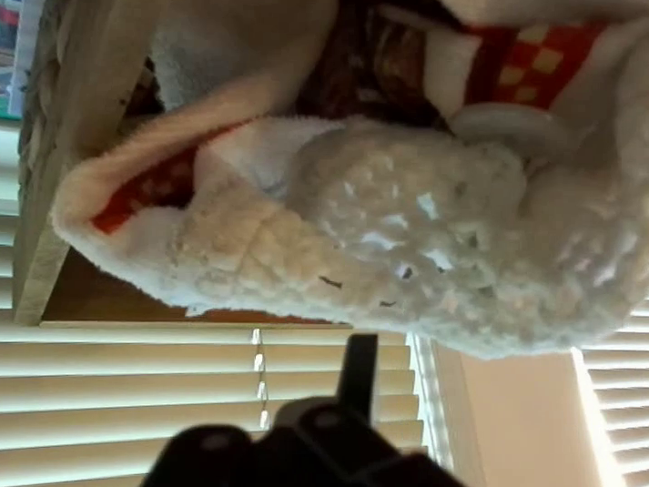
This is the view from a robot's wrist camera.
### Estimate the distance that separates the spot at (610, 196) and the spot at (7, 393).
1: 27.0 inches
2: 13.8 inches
2

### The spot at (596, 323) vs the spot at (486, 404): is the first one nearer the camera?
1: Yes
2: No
1

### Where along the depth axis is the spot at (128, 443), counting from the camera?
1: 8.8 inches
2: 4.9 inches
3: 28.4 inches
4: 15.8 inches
4

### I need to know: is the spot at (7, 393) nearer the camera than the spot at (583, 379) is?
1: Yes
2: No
1

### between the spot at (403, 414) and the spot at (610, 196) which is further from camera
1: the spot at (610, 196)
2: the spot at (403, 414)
2

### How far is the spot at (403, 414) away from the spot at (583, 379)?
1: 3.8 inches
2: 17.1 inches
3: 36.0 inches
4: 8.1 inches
4

